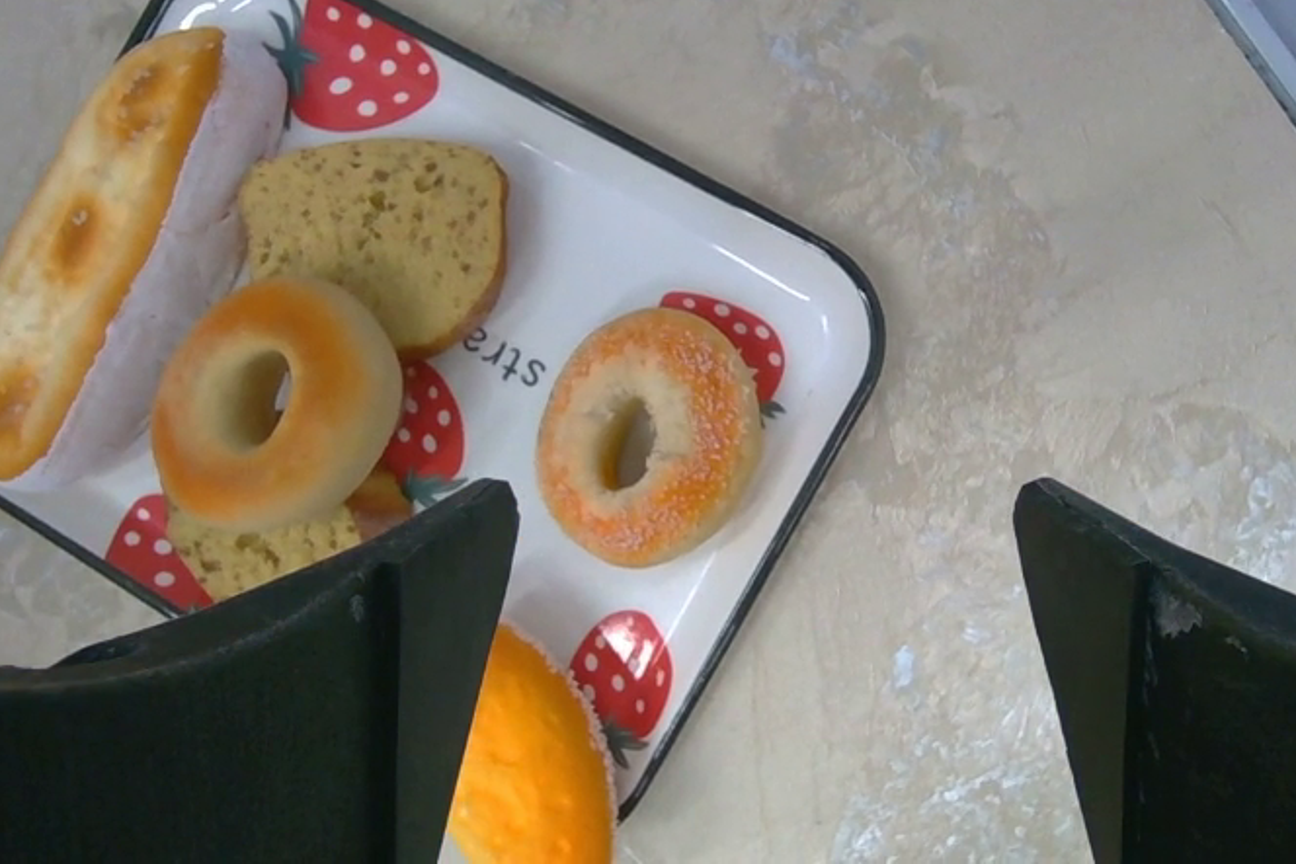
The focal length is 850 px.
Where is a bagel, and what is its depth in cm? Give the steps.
Pixel: (260, 465)
Opposite edges: (194, 517), (356, 300)
Apparent size = √((356 - 194)² + (517 - 300)²) = 271 px
True size ≈ 9.6 cm
Depth = focal length × true size / apparent size = 850 × 9.6 / 271 = 30.1 cm
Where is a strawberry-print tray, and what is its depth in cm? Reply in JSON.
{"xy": [633, 235], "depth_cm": 35.0}
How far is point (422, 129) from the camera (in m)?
0.36
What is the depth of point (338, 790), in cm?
9.0
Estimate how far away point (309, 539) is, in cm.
33.0
